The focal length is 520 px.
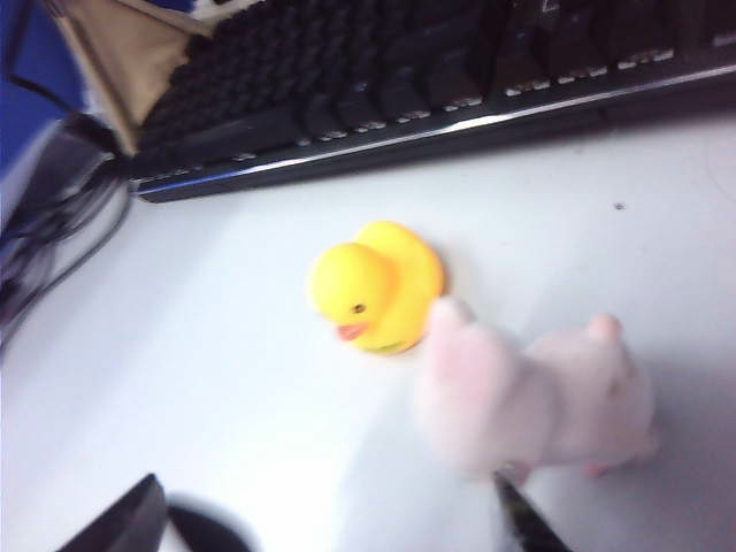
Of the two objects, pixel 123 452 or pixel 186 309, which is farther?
pixel 186 309

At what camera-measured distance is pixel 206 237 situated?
12.59 inches

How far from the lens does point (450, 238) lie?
0.681 ft

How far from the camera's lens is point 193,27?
0.400 metres

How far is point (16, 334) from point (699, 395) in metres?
0.456

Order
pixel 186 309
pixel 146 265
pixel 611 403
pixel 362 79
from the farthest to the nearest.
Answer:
pixel 146 265 > pixel 186 309 > pixel 362 79 > pixel 611 403

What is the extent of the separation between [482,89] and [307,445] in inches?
5.78

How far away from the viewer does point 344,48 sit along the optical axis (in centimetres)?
25.1

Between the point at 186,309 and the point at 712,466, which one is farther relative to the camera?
the point at 186,309

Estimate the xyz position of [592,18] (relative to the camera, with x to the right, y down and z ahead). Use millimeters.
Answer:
(69, -81, 166)

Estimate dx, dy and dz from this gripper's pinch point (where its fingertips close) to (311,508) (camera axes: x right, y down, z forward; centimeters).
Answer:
(-1.3, 4.3, 8.4)

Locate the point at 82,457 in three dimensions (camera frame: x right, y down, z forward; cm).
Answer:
(-15.2, 9.5, 27.3)

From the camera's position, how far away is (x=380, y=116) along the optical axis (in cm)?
22.3

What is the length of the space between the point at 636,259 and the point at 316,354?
12.4 centimetres

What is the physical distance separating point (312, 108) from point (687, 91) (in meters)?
0.152

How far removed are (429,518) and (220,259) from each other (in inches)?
7.62

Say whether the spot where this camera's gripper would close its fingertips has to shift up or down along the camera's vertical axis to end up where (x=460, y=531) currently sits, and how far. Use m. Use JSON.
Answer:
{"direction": "down", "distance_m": 0.036}

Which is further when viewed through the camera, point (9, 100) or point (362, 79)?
point (9, 100)

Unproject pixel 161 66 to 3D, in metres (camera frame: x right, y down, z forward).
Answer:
(-0.162, -0.158, 0.400)

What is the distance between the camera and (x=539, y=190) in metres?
0.195

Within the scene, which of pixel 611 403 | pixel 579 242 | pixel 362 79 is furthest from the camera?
pixel 362 79

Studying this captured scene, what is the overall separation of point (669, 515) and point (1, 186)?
0.572 meters

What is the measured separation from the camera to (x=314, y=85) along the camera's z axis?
25.2cm

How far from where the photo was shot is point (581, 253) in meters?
0.172

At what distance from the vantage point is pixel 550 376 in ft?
0.357

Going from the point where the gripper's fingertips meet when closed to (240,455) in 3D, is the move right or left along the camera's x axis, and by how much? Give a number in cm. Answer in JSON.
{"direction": "left", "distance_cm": 4.5}

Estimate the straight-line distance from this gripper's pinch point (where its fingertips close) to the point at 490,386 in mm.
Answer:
36
